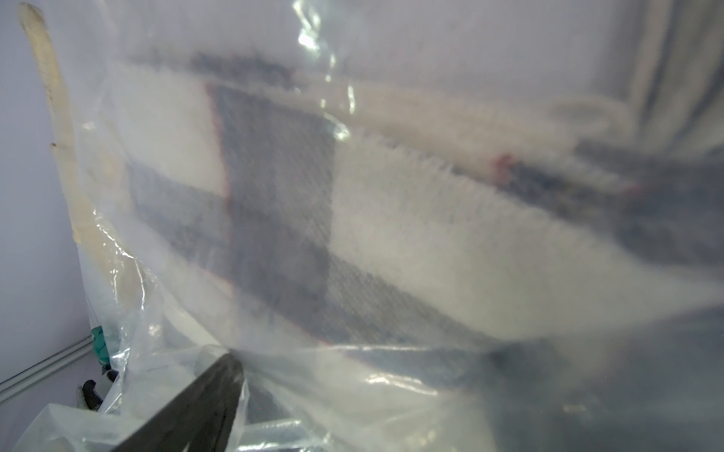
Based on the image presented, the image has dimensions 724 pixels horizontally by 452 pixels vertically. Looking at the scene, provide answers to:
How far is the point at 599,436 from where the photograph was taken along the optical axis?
0.07 metres

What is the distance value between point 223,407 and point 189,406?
1.9 cm

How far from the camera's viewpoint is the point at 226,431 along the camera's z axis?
0.280 feet

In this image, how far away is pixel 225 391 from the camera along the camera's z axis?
3.33 inches

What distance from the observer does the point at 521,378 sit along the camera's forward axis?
75mm

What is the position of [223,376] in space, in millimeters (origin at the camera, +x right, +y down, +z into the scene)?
(-45, 47, 84)

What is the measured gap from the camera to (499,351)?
77 millimetres

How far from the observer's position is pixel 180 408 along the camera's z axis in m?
0.07

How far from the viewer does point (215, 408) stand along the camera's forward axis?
0.264 ft

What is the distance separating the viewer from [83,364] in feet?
2.17

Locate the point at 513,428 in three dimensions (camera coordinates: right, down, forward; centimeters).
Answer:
(4.8, 6.0, 7.9)

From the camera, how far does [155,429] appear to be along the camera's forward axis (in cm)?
6.2

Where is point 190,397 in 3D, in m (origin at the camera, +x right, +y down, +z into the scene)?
(-0.047, 0.046, 0.071)
